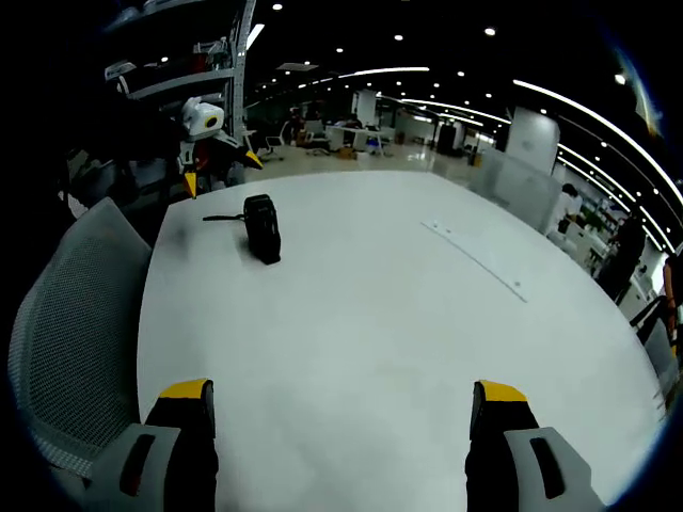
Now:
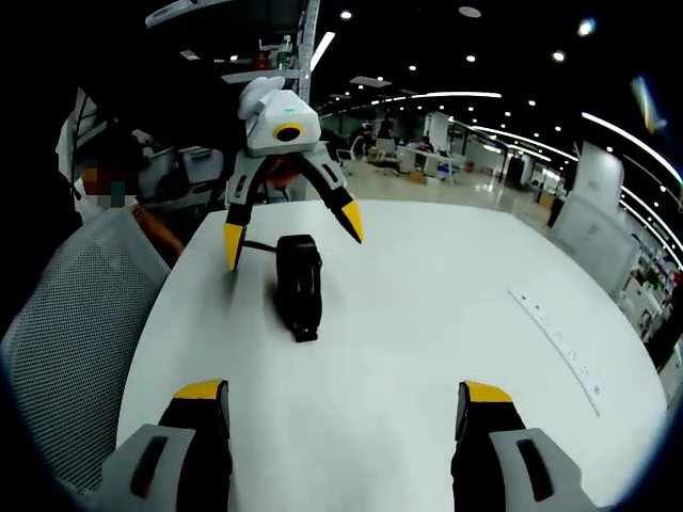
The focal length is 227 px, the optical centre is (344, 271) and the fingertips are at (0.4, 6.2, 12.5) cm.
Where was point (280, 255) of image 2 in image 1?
[247, 212]
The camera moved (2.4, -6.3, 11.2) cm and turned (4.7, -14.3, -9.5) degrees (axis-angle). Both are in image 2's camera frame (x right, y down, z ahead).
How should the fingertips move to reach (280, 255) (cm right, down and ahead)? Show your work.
In image 1: (247, 212)
Lens distortion: too large to triangulate
Estimated depth ≈ 22.6 cm
Right of the camera ≈ -6.6 cm
Down from the camera ≈ -1.7 cm
From the fingertips = (right, down, depth) − fingertips = (-6.6, -1.7, 22.6) − (0.4, 6.2, 12.5) = (-7.0, -7.9, 10.1) cm
Between the fingers? no
